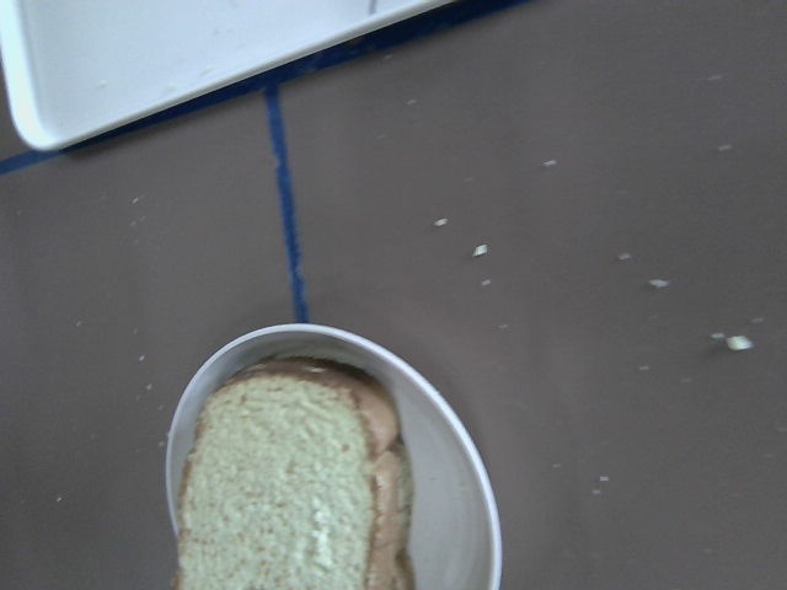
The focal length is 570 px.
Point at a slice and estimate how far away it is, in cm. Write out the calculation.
Position in the image: (296, 494)
Edge pixels: (185, 474), (408, 474)
Size in pixels = 408 - 185 = 223 px
True size ≈ 11.3 cm
Distance = focal length × true size / size in pixels = 570 × 11.3 / 223 = 28.9 cm
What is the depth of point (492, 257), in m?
0.269
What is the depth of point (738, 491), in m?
0.237
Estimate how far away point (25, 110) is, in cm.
38.2
